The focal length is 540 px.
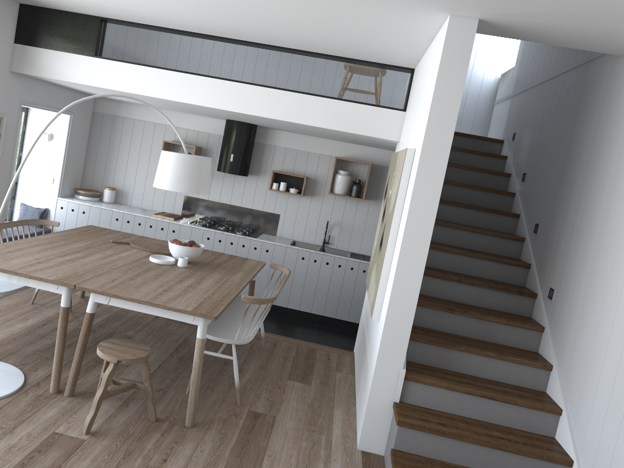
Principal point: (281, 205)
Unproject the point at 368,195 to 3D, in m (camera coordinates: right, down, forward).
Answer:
(1.16, -0.13, 7.07)

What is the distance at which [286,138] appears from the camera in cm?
717

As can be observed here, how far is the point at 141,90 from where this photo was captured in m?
5.41

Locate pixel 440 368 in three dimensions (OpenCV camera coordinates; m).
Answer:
(1.12, 1.14, 3.75)

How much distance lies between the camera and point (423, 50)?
4.31 meters

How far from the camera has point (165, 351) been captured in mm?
4562

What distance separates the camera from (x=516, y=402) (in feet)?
11.2

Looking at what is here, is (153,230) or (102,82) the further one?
(153,230)

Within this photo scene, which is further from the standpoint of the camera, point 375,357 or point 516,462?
point 375,357

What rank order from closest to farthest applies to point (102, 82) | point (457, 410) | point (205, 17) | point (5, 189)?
point (457, 410)
point (205, 17)
point (102, 82)
point (5, 189)

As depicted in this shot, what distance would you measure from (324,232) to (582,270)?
3.89 meters

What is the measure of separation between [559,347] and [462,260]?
1053mm

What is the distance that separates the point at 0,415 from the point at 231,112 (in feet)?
11.1

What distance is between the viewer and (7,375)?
362 centimetres

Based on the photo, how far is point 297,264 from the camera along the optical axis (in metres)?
6.67

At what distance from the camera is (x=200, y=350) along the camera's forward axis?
3.42 m

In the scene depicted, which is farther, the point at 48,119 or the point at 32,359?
the point at 48,119

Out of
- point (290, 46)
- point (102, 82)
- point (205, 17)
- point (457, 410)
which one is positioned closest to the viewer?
point (457, 410)

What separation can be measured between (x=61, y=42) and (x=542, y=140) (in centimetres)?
474

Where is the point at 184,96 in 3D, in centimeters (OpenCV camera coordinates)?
(-96, -108, 536)

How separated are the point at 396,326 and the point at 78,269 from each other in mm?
2228

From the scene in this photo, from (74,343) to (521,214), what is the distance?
4.03 m

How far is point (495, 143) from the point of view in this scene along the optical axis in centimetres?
597
